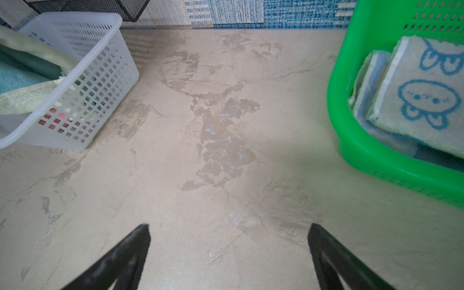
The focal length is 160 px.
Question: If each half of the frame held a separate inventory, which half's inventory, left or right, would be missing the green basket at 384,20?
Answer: left

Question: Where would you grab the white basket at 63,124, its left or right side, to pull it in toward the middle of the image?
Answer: right

